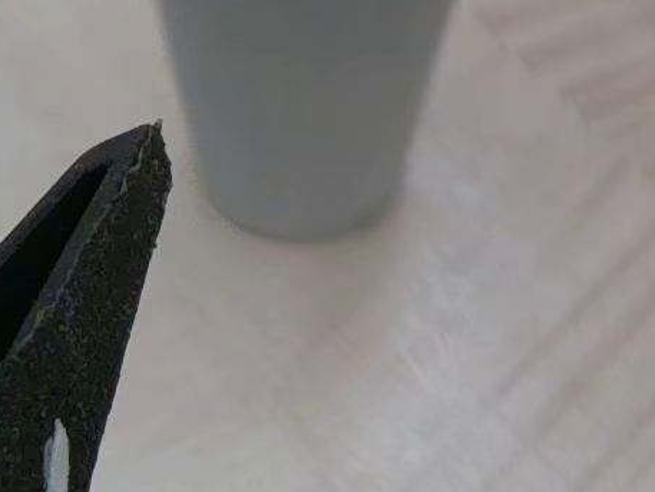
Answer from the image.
Q: Compute the depth of the point at column 453, row 458 in camera coordinates.
A: about 231 millimeters
Q: From the camera, how far is the point at column 283, row 333?
A: about 248 millimeters
Q: Which is nearer to us in this shot, the point at column 393, row 422 or the point at column 356, row 73?
A: the point at column 356, row 73
Q: Would you say the point at column 304, row 344 sits under 500 millimeters away from the camera? True or false?
A: true
Q: What is the depth value of the point at column 69, row 227?
A: about 108 millimeters
Q: Checking: how far is the point at column 346, row 320 from my camera right now?
A: about 251 millimeters
